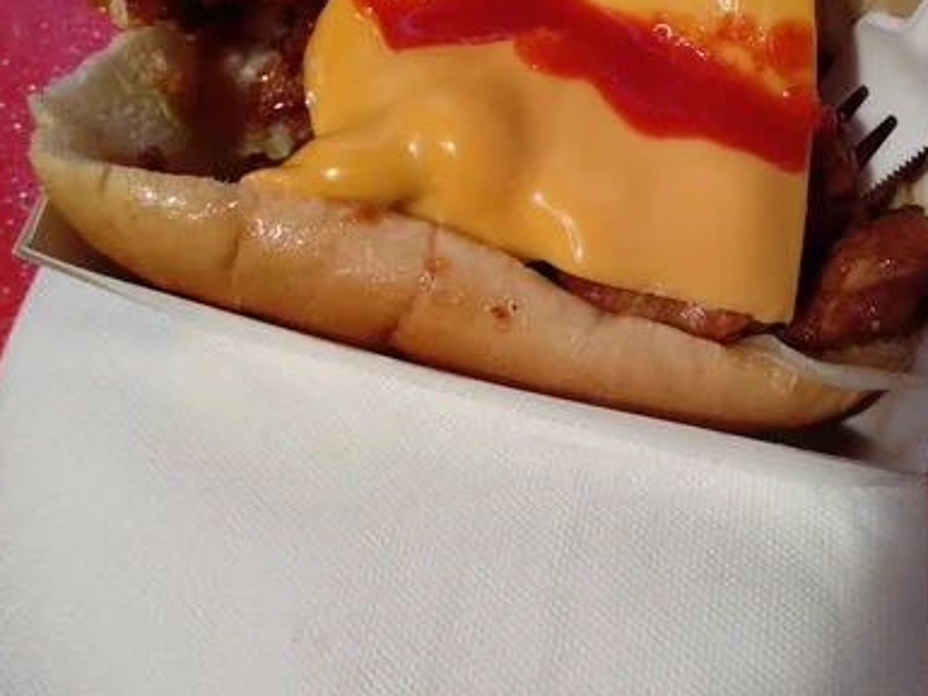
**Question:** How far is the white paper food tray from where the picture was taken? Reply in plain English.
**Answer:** Along the camera's viewing axis, the white paper food tray is 33.1 cm out.

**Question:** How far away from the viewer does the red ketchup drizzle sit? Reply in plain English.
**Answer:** The red ketchup drizzle has a depth from the camera of 33.1 cm.

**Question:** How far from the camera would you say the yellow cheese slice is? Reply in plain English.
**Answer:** The yellow cheese slice sits 32.5 cm from the camera.

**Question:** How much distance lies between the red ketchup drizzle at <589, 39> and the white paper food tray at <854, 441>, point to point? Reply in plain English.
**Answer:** As the crow flies, the red ketchup drizzle at <589, 39> to the white paper food tray at <854, 441> is 8.2 cm.

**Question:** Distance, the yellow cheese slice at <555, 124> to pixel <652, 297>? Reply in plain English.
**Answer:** The vector from the yellow cheese slice at <555, 124> to pixel <652, 297> has a length of 3.3 cm.

